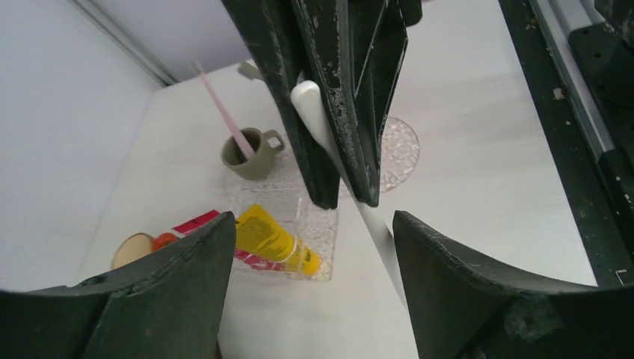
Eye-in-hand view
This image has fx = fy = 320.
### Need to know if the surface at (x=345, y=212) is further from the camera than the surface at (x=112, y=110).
No

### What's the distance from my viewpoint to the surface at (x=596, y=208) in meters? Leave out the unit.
0.303

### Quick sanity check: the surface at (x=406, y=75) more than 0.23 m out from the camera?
Yes

